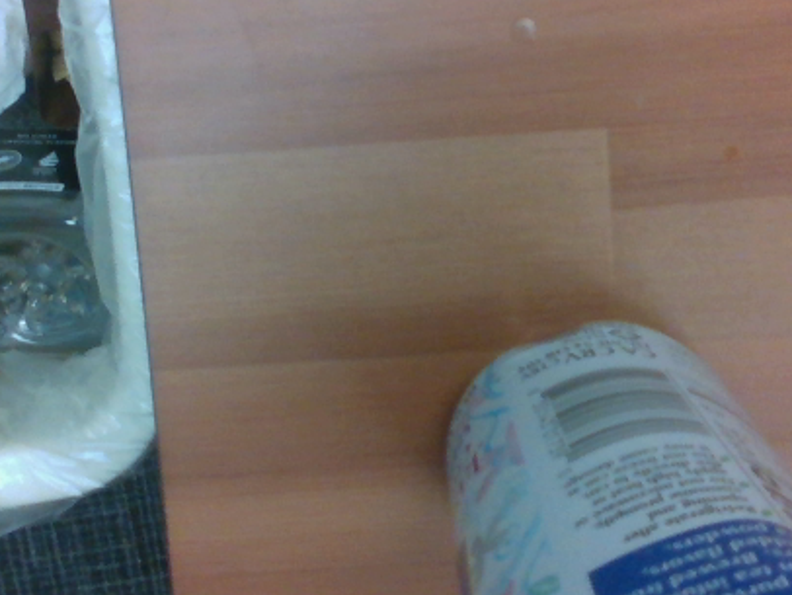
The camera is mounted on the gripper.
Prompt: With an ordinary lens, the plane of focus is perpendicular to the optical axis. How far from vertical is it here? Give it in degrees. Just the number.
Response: 78

